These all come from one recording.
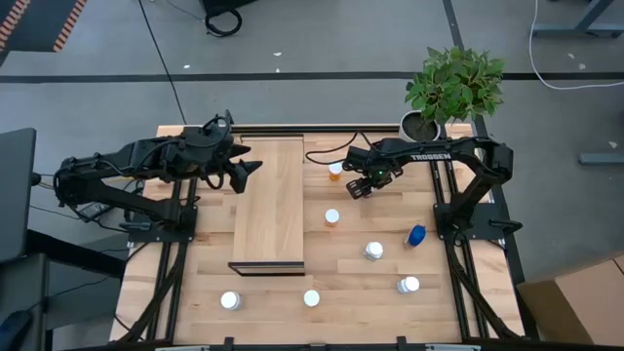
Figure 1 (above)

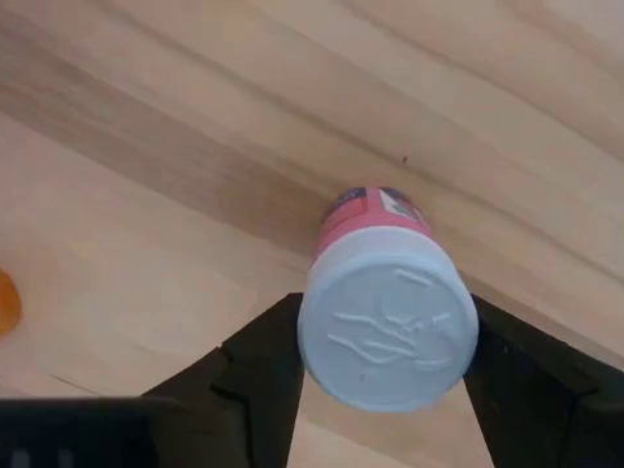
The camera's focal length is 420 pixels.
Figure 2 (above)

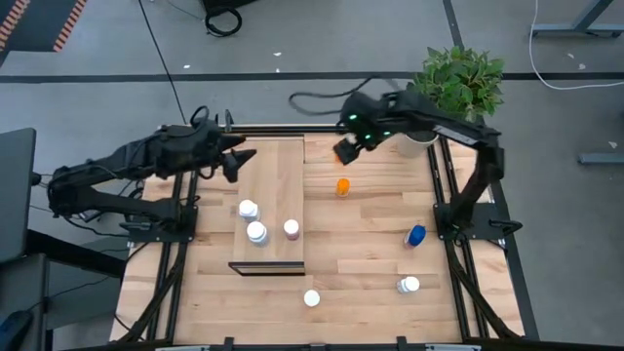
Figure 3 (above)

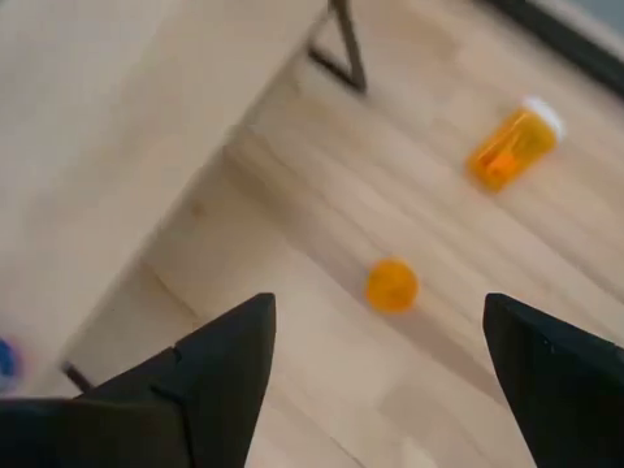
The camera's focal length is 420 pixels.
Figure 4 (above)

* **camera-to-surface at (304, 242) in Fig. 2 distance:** 16.8 cm.
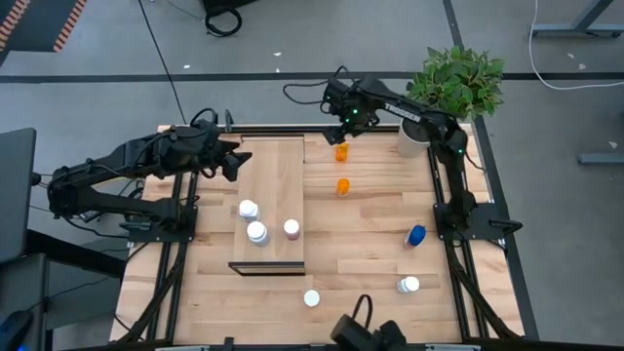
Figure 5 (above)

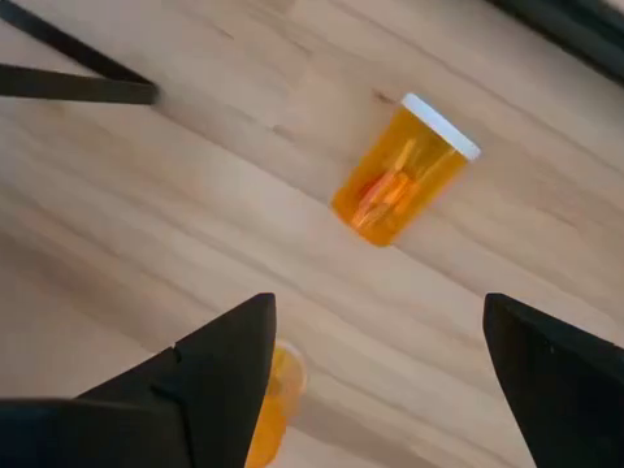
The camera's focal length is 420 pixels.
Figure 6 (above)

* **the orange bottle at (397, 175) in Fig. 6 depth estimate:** 22.3 cm.
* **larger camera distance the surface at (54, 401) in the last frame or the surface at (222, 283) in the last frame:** The surface at (222, 283) in the last frame.
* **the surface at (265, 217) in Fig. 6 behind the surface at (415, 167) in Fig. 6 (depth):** 3.3 cm.
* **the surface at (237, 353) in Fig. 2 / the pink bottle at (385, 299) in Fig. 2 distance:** 3.1 cm.
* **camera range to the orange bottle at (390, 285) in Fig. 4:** 30.9 cm.
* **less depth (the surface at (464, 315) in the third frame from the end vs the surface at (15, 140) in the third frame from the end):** The surface at (15, 140) in the third frame from the end.
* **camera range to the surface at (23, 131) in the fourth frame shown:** 28.6 cm.
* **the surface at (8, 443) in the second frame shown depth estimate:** 3.8 cm.
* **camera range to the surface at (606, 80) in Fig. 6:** 20.6 cm.
